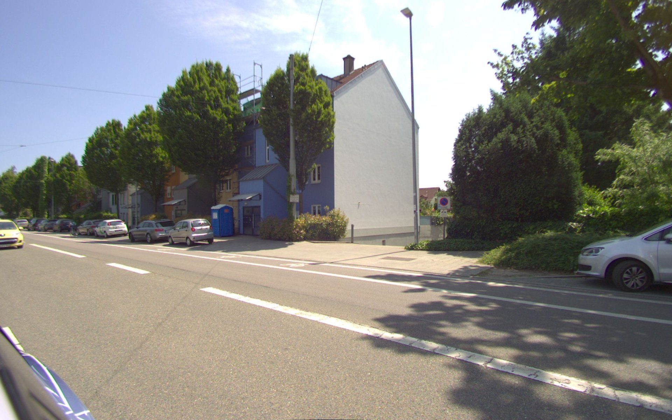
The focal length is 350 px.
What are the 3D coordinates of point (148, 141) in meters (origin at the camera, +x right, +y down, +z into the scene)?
(-17.44, -6.23, 33.45)

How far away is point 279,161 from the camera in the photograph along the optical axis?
72.9 feet

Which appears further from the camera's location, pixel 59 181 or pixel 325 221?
pixel 59 181

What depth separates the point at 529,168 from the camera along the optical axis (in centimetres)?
1355

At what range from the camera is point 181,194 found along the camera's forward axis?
106ft

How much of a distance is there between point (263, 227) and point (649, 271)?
18049 mm

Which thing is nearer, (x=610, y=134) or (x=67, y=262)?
(x=67, y=262)

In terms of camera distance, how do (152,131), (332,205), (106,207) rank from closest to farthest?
(332,205)
(152,131)
(106,207)

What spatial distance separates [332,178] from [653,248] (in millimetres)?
17627

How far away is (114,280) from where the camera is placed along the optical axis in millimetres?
8007

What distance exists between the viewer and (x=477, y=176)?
49.2 ft

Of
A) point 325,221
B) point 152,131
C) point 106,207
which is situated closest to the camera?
point 325,221

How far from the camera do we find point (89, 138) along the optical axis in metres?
41.0

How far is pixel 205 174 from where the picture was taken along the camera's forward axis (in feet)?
88.2

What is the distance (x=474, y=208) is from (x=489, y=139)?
2.89m

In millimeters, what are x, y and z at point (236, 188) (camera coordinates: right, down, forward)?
(-8288, -1723, 30701)

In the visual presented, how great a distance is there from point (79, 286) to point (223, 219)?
17301 millimetres

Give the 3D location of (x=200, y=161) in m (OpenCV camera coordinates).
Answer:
(-9.60, -3.38, 25.63)

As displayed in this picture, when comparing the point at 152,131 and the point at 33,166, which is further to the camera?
the point at 33,166

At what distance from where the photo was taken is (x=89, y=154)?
134 ft

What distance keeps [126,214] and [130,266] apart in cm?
4250

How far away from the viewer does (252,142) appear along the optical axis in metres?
27.5

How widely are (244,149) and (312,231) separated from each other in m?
12.8
